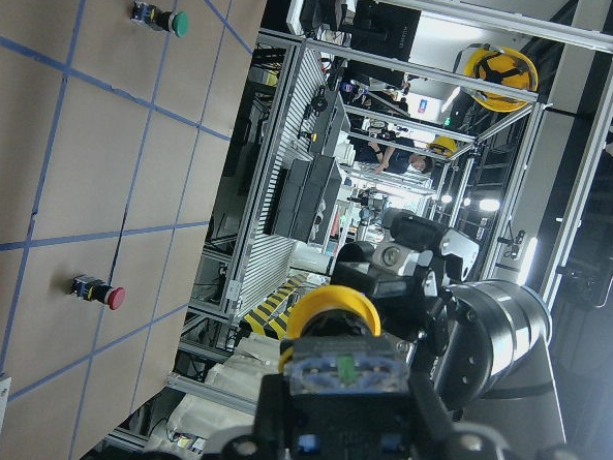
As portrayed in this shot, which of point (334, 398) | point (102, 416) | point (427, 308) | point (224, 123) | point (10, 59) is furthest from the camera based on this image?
point (224, 123)

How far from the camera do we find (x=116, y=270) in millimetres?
912

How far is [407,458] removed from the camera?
0.11m

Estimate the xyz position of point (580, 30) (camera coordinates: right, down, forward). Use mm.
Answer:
(750, -546, 1307)

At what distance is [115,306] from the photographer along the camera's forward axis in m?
0.80

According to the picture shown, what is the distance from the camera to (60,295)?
75.9cm

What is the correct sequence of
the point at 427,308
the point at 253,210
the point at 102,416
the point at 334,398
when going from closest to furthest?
the point at 334,398 < the point at 427,308 < the point at 102,416 < the point at 253,210

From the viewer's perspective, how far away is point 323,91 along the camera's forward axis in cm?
245.6

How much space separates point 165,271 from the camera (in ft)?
3.77

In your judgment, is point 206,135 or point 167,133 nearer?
point 167,133

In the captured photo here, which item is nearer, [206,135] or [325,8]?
[206,135]

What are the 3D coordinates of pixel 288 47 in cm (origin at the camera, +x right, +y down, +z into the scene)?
(-7.0, -72.9, 190.7)

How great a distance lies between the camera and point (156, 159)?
945 millimetres

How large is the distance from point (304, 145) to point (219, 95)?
1283 mm

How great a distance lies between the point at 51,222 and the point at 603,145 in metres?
1.30

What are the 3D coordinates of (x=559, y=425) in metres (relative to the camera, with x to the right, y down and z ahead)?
(0.199, 0.153, 0.375)

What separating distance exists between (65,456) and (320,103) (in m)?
1.95

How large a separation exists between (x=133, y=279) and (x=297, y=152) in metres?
1.43

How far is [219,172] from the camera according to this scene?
1315 millimetres

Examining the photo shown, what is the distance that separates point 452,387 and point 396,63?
1.75m

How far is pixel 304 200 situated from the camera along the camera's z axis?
2.16 m

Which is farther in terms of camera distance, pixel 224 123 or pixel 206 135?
pixel 224 123

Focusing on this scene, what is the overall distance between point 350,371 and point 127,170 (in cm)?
79.5
